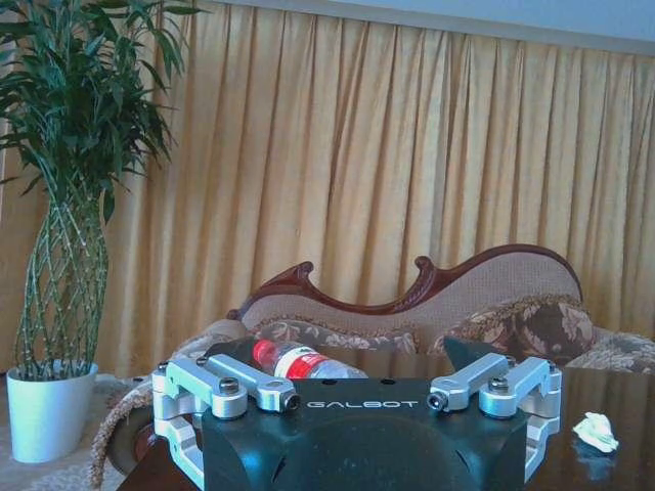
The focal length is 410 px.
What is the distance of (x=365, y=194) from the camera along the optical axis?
2.44m

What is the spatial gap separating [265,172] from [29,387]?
5.035ft

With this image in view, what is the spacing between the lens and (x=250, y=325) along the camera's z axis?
5.877 ft

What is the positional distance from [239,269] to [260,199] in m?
0.43

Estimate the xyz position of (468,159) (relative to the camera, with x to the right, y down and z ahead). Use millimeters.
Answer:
(856, -566, 2473)

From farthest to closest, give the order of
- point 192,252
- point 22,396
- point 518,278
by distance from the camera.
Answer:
point 192,252 > point 518,278 > point 22,396

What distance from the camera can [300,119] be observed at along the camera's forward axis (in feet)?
7.94

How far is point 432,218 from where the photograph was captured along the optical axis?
2.42 meters

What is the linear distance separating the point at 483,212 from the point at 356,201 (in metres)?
0.80

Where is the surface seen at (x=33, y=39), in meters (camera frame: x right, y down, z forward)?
(-1.174, -0.842, 1.591)

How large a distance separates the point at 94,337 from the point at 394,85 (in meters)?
2.11

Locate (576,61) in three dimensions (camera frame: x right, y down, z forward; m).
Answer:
(1.555, -1.189, 2.510)

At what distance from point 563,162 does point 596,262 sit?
67.9cm

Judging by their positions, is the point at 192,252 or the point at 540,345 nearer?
the point at 540,345

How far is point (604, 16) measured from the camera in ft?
6.70

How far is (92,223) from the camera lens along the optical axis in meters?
1.75

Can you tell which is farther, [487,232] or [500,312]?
[487,232]

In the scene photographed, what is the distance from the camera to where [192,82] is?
2.37 metres

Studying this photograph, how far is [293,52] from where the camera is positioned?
240.3 cm

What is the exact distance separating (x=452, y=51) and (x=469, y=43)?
118 millimetres

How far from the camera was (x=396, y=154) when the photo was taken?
96.20 inches

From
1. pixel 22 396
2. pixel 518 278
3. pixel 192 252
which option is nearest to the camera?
pixel 22 396

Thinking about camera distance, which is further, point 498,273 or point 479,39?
point 479,39
